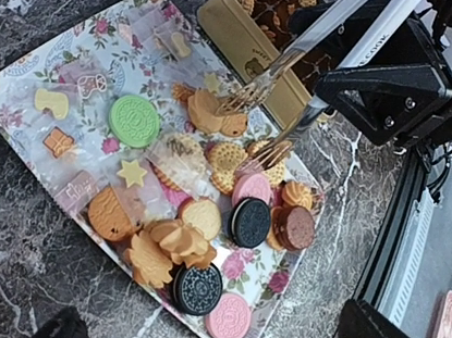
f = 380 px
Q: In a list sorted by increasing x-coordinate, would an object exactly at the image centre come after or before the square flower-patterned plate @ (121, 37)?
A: After
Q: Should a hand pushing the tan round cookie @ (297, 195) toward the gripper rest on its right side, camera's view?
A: Yes
